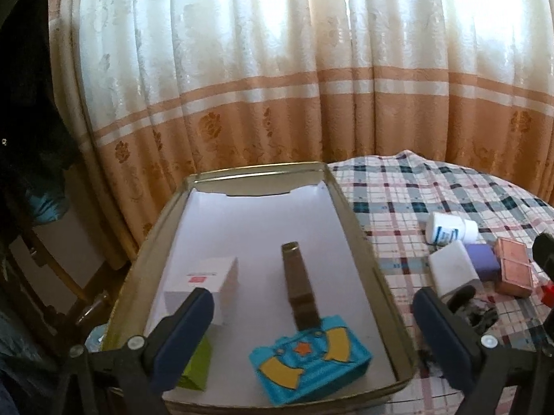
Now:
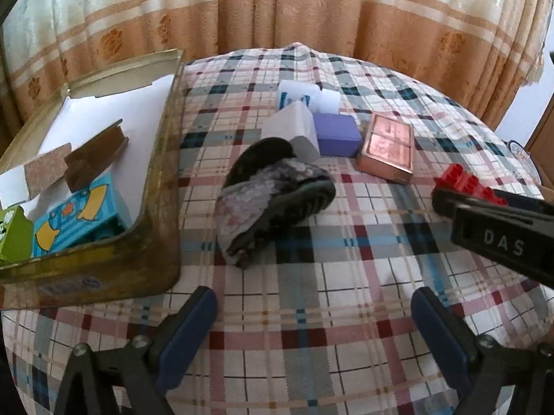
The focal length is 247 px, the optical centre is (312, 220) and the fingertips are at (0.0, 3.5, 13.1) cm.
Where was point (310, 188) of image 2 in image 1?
[487, 320]
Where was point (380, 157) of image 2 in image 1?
[513, 281]
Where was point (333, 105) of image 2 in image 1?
[473, 235]
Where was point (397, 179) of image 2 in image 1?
[521, 295]
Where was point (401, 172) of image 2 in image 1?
[526, 290]
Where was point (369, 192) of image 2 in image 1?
[506, 309]
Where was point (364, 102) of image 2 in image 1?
[482, 220]
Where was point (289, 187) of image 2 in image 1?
[476, 320]
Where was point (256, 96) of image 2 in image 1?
[399, 219]
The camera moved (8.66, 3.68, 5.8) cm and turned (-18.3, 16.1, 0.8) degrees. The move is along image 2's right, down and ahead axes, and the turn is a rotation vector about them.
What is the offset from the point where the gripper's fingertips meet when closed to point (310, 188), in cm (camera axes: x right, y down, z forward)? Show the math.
Match in image 1: (487, 320)
Lens distortion: too large to triangulate
Depth ≈ 12.7 cm
Right of the camera = (x - centre x) * depth / focal length = (310 - 312) * 12.7 / 247 = -0.1 cm
Down from the camera = (y - centre y) * depth / focal length = (188 - 220) * 12.7 / 247 = -1.6 cm
Offset = (right, down, depth) - fingertips = (-0.1, -1.6, 12.7) - (0.0, 3.5, 13.1) = (-0.1, -5.1, -0.4) cm
Between the fingers? no
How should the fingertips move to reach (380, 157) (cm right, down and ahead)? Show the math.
Match in image 1: (513, 281)
Lens distortion: too large to triangulate
Depth ≈ 16.8 cm
Right of the camera ≈ 4.9 cm
Down from the camera ≈ -4.5 cm
Offset = (right, down, depth) - fingertips = (4.9, -4.5, 16.8) - (0.0, 3.5, 13.1) = (4.9, -8.0, 3.7) cm
Between the fingers? no
